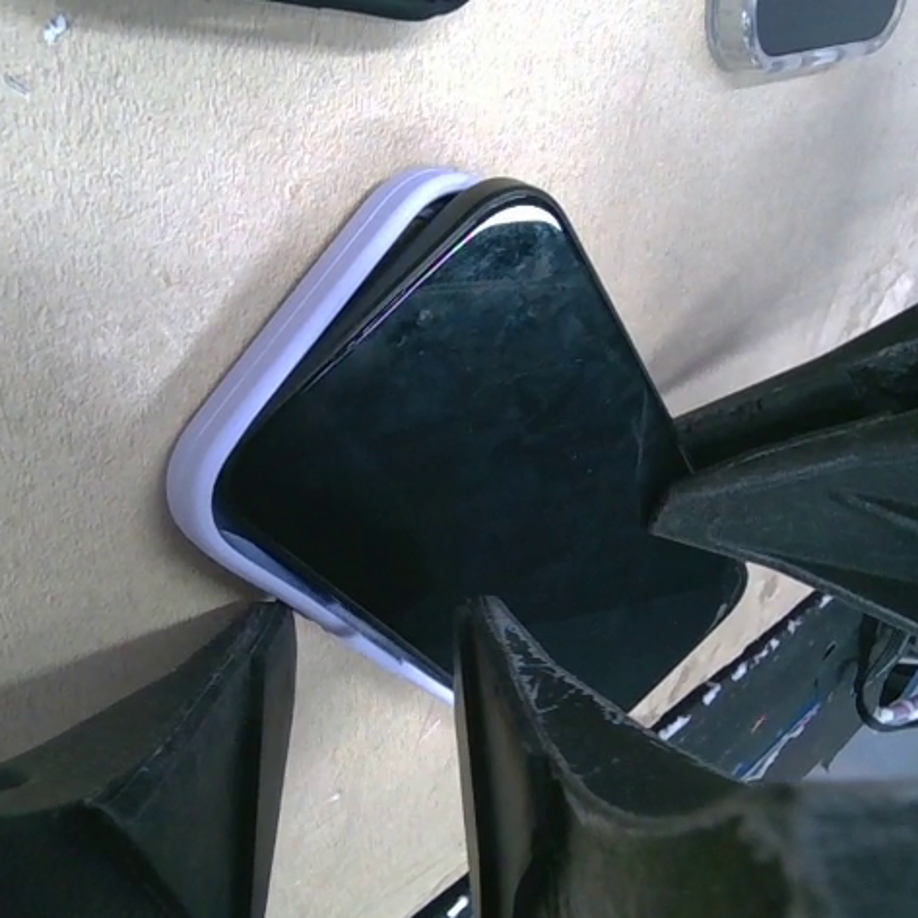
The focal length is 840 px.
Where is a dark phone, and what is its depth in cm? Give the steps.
Pixel: (453, 466)
Edge pixels: (391, 640), (628, 343)
Size in the image = √((628 − 391)² + (640 − 343)²) = 380 px
Physical size ≈ 6.8 cm
Distance from the camera = focal length × physical size / size in the image = 840 × 6.8 / 380 = 15.0 cm
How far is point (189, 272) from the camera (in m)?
0.121
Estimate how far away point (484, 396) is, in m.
0.135
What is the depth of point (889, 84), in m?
0.243
